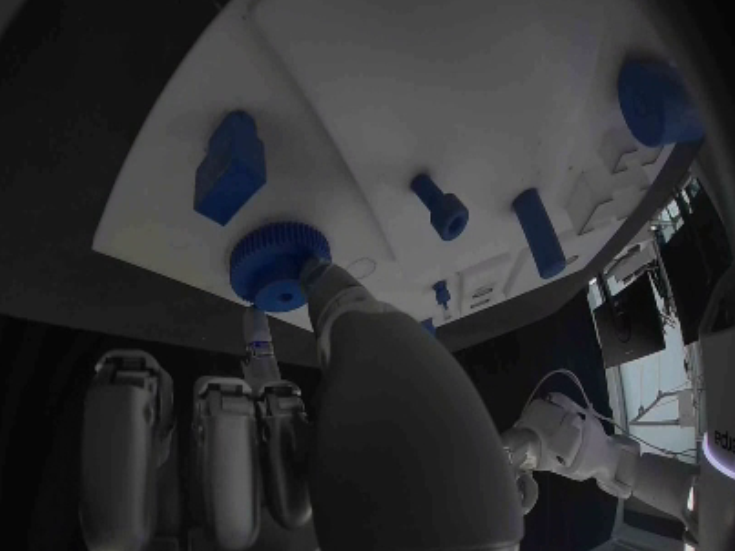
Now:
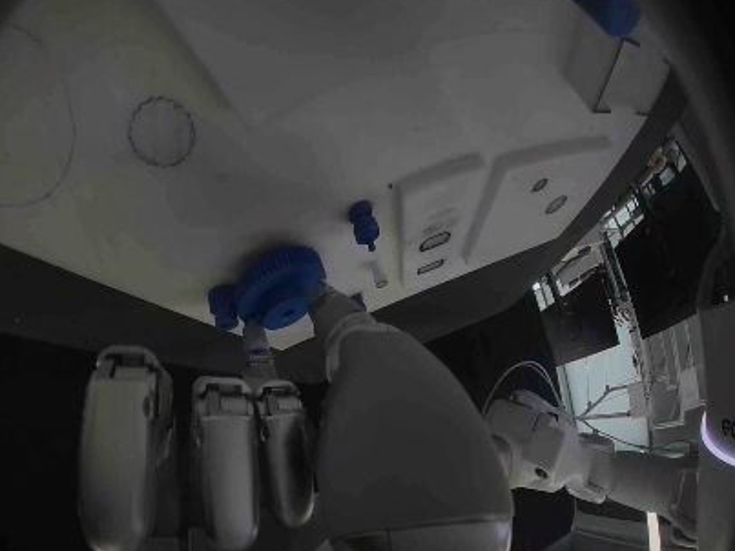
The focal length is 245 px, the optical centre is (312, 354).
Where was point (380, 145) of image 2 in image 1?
[455, 261]
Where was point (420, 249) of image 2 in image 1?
[473, 297]
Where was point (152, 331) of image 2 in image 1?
[293, 344]
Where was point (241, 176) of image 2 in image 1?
[387, 279]
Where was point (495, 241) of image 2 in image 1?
[526, 283]
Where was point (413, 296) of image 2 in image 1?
[467, 316]
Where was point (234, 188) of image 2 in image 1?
[382, 283]
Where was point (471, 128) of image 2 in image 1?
[504, 245]
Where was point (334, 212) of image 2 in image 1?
[426, 286]
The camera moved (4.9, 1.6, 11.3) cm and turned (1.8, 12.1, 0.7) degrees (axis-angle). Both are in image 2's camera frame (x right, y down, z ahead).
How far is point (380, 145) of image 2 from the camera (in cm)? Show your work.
In image 1: (455, 261)
Lens distortion: too large to triangulate
Estimated depth ≈ 9.0 cm
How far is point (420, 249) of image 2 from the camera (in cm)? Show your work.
In image 1: (473, 297)
Lens distortion: too large to triangulate
Estimated depth ≈ 16.3 cm
